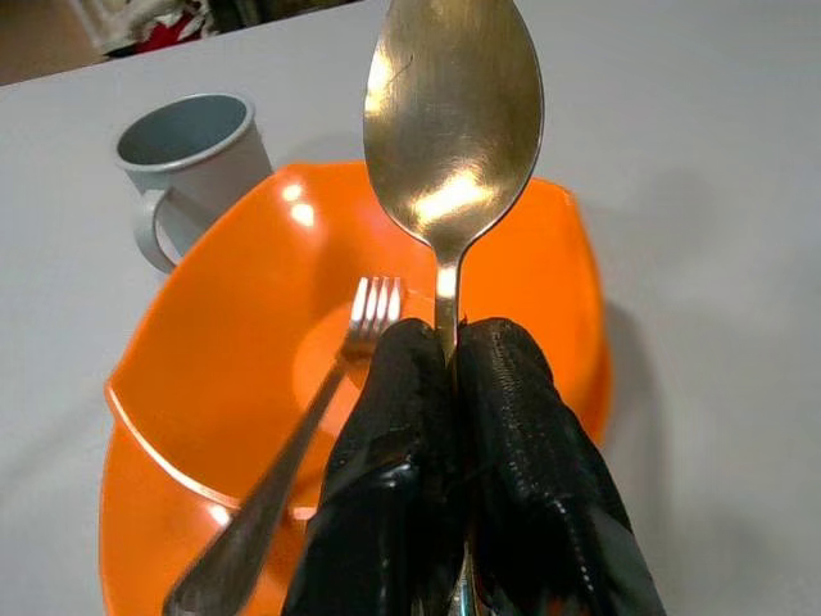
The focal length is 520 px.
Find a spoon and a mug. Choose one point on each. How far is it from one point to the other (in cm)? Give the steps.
Spoon: pixel (454, 103), depth ~ 11.6 cm
Mug: pixel (189, 179), depth ~ 27.0 cm
Difference in the image plane ~ 12.6 cm
Depth difference = 27.0 - 11.6 = 15.4 cm
Distance = sqrt(difference in the image plane**2 + depth difference**2) = sqrt(12.6**2 + 15.4**2) = 19.9 cm
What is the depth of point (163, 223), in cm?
27.5
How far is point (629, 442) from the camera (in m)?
0.222
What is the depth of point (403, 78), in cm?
11.9
